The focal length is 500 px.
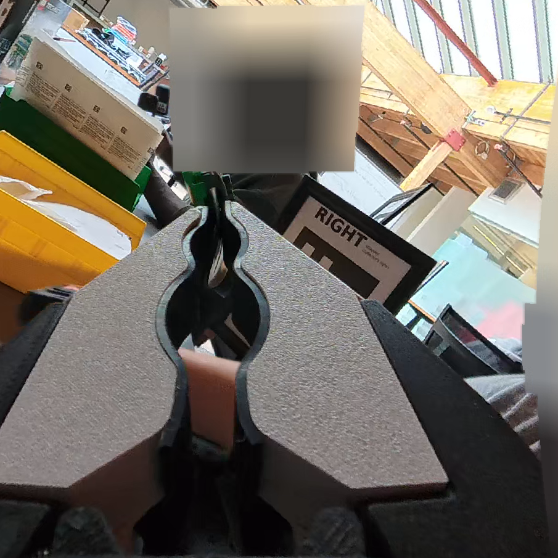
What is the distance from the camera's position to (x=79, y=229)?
62.5 centimetres

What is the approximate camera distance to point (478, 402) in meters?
0.08

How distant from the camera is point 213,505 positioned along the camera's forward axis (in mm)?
474

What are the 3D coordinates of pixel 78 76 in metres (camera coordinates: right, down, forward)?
(-0.333, -0.339, 0.773)

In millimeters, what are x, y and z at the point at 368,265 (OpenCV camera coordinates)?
(128, -24, 754)

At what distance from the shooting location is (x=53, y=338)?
8.4 cm

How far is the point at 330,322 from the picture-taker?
9.3cm

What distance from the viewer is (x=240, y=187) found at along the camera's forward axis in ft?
3.52

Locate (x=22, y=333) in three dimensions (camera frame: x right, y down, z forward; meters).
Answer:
(-0.046, 0.010, 0.085)

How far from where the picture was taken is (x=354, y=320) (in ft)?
0.31

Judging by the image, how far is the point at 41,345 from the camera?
83 mm

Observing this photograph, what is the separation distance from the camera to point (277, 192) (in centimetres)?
103.8
